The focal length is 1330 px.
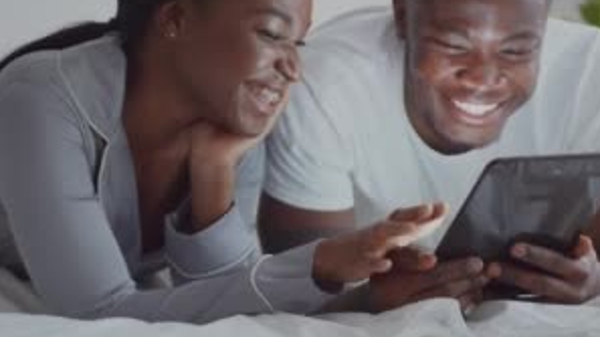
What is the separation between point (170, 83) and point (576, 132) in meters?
0.52

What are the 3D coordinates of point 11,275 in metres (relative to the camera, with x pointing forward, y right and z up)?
(1.63, -0.35, -0.13)

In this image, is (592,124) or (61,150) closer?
(61,150)

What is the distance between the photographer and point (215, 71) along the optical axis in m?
1.40

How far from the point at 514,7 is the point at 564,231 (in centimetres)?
26

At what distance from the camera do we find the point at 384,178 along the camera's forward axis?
1612 mm

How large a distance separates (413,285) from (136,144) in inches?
14.3

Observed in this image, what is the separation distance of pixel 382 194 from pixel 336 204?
0.10 m

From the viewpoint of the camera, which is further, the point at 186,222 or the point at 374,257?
the point at 186,222

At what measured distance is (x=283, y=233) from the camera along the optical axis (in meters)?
1.56

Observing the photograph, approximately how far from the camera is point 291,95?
1550 millimetres

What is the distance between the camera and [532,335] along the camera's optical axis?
1272mm

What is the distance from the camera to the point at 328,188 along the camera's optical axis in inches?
60.8

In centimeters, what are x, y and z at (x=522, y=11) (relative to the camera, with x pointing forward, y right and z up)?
(147, 25, 18)

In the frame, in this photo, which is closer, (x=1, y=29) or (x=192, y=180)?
(x=192, y=180)

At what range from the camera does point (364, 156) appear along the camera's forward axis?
62.8 inches

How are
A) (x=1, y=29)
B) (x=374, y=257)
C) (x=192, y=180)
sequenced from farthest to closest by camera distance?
(x=1, y=29) > (x=192, y=180) > (x=374, y=257)

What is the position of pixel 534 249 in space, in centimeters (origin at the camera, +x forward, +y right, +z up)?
(138, 24, -8)

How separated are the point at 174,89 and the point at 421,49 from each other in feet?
0.93

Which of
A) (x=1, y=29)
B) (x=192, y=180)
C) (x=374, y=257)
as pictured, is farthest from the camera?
(x=1, y=29)

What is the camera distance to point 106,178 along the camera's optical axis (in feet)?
4.70

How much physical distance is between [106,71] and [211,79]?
0.38 ft

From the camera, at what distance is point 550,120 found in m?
1.64
